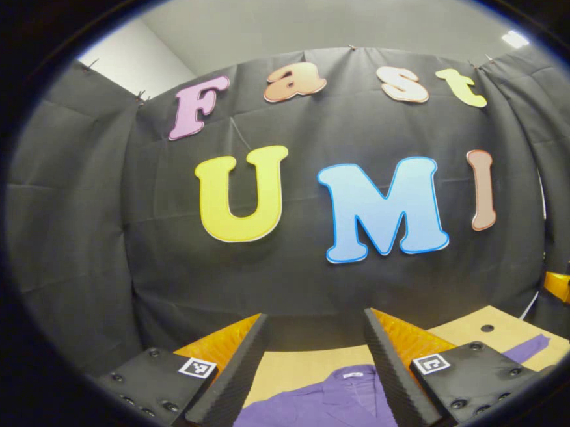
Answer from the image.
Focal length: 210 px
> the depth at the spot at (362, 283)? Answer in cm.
approx. 61.1 cm
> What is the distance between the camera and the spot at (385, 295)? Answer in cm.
approx. 59.4 cm
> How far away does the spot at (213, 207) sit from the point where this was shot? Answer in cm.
approx. 75.7 cm
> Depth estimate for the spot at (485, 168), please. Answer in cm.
approx. 49.9 cm
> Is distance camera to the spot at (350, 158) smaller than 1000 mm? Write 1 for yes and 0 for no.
1
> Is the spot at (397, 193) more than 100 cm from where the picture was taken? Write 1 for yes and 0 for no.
0
